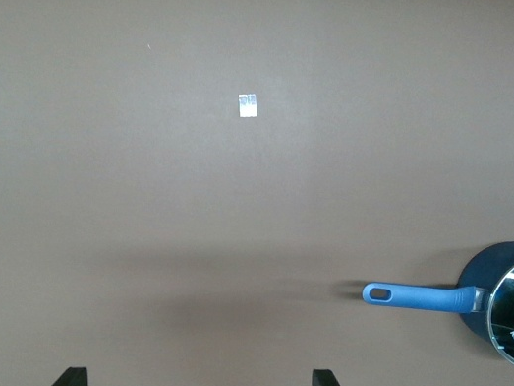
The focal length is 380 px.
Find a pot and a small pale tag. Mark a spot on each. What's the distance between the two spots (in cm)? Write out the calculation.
Pot: at (481, 281), depth ≈ 52.2 cm
Small pale tag: at (248, 105), depth ≈ 53.9 cm
Gap in the image plane ≈ 40.5 cm
Depth gap = 53.9 - 52.2 = 1.7 cm
Total distance = sqrt(gap in the image plane^2 + depth gap^2) = sqrt(40.5^2 + 1.7^2) = 40.5 cm
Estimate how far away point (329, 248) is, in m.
0.570
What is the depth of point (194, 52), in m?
0.529
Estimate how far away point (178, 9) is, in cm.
52.1
